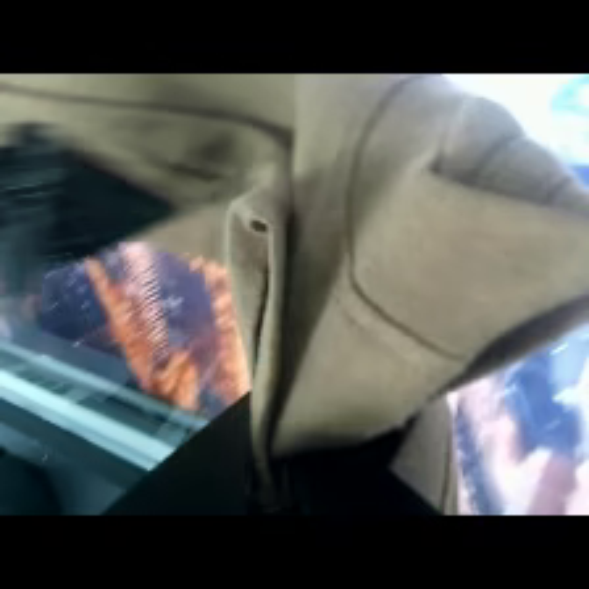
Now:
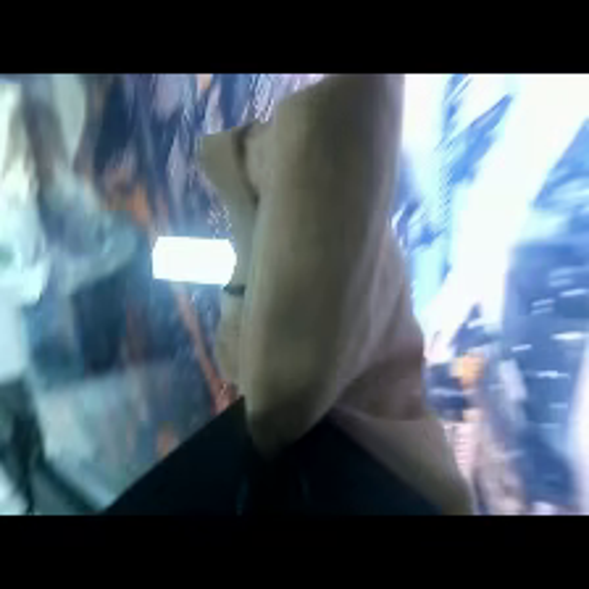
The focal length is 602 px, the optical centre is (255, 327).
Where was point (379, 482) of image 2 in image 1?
on the gripper
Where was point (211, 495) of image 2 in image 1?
on the gripper
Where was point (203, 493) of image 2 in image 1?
on the gripper
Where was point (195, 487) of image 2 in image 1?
on the gripper
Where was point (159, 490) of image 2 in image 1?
on the gripper
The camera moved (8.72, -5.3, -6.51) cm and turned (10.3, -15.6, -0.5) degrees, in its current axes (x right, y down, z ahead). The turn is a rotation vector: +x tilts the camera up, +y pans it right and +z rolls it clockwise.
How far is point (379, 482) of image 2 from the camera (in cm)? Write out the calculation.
Same point in image 1: it moves with the camera, so can't triangulate
Depth by eye ~ 10.9 cm
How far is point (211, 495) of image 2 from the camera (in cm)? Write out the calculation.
Same point in image 1: it moves with the camera, so can't triangulate
Depth by eye ~ 10.3 cm
